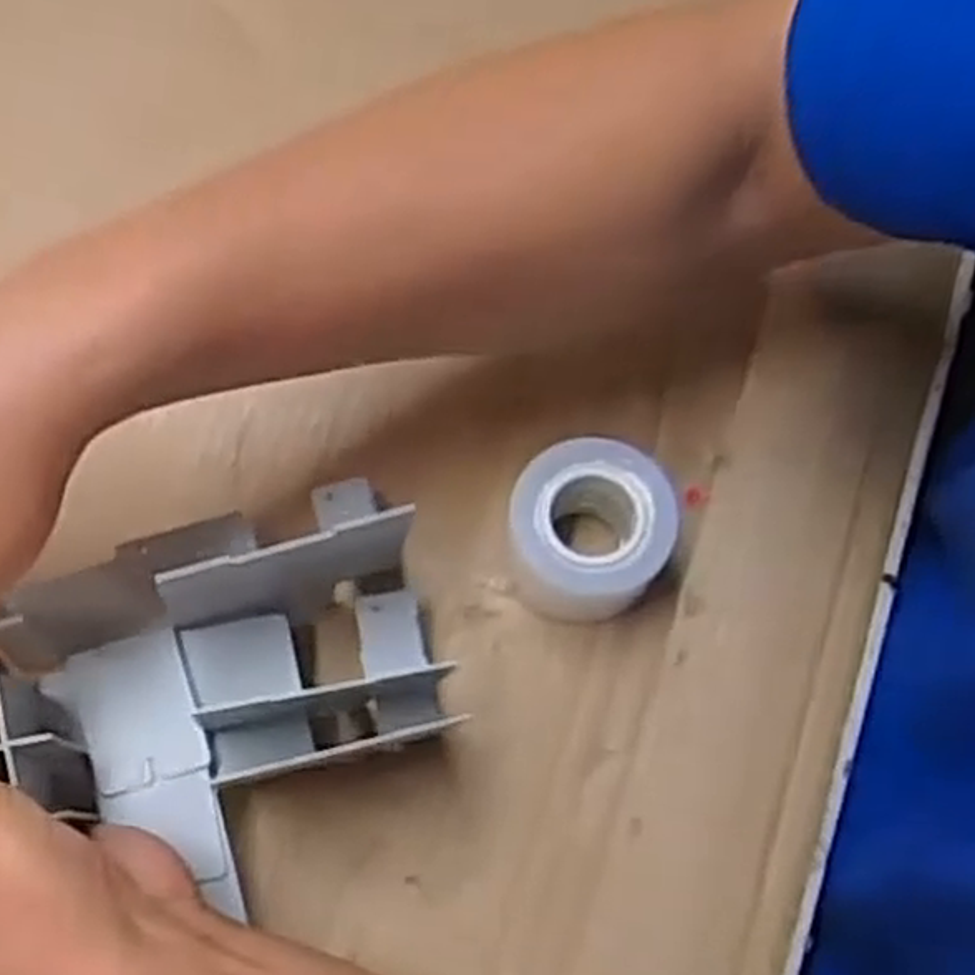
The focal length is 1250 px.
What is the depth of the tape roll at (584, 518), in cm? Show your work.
Edges: (595, 437), (595, 623)
Real size: about 6.6 cm
Apparent size = 623 - 437 = 186 px
Distance from the camera = focal length * real size / apparent size = 1250 * 6.6 / 186 = 44.4 cm
